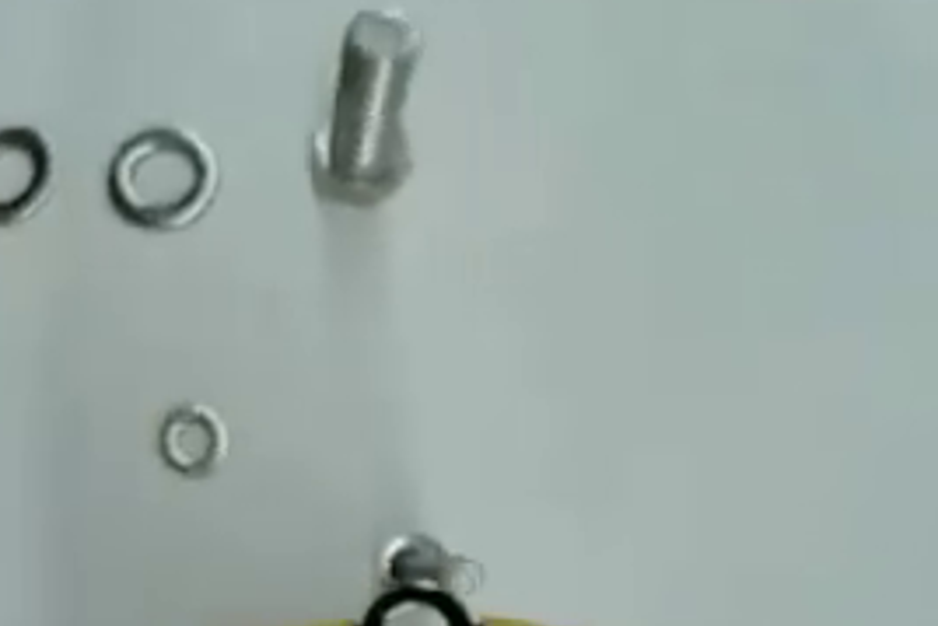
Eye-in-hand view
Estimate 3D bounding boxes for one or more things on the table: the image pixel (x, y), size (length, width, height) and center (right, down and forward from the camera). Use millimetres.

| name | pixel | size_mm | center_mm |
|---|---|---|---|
| large silver bolt | [362, 145] | [24, 21, 66] | [-28, -52, 200] |

